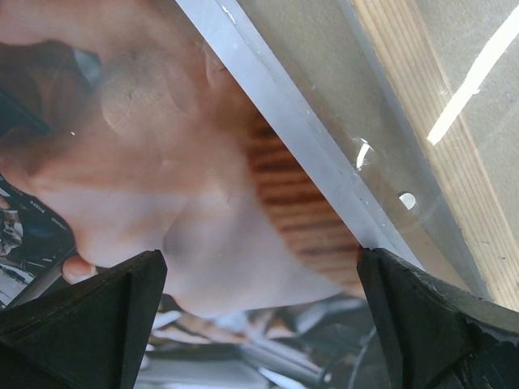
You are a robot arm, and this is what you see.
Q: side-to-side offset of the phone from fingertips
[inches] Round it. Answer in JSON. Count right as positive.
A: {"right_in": -5}
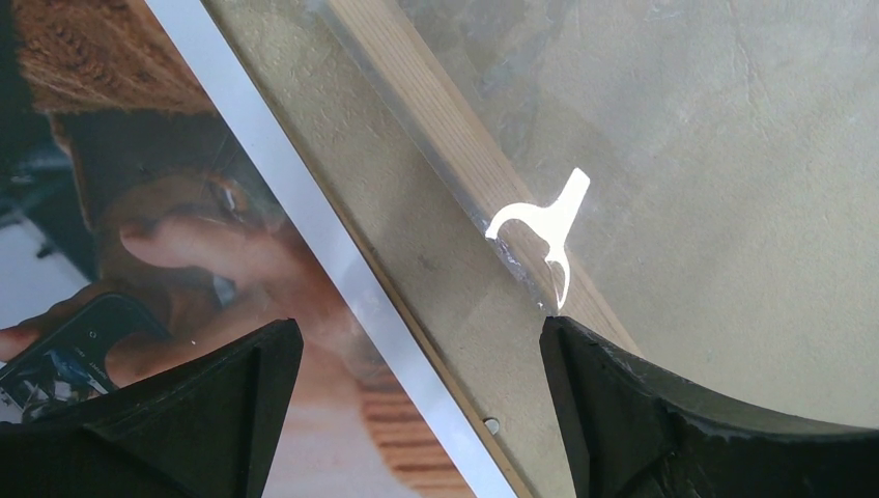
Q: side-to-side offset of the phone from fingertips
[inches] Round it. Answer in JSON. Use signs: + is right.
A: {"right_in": -6}
